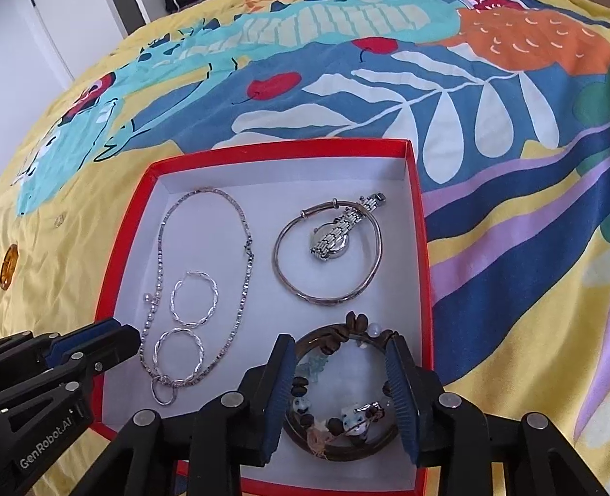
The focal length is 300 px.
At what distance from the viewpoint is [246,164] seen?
213 mm

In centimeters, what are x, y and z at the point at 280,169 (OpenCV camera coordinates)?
(-1.9, -5.7, 21.4)

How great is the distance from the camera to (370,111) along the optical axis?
0.241 m

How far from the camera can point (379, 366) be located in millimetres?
150

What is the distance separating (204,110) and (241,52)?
0.147m

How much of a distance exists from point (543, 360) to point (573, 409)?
0.037 meters

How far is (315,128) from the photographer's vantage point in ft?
0.790

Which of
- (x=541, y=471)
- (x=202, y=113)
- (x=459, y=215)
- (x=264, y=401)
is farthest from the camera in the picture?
(x=202, y=113)

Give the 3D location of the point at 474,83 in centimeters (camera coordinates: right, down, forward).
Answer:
(16.7, -17.4, 23.7)

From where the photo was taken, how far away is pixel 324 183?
21.4cm

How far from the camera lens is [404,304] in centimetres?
15.9

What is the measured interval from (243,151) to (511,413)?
0.773 feet

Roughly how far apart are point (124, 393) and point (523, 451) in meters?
0.230

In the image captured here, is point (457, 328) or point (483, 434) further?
point (457, 328)

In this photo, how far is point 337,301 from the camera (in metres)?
0.172

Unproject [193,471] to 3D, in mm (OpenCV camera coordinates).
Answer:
(-25, 46, 47)

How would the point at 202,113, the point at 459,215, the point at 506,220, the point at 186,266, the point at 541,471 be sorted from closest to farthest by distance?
1. the point at 541,471
2. the point at 506,220
3. the point at 459,215
4. the point at 186,266
5. the point at 202,113

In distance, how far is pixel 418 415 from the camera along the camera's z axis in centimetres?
6.6

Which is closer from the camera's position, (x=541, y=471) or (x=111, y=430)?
(x=541, y=471)

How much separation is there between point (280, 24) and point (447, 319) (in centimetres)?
52.2

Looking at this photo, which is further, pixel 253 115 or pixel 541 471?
pixel 253 115

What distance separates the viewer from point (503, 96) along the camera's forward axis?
8.51 inches

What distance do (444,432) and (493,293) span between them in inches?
4.32
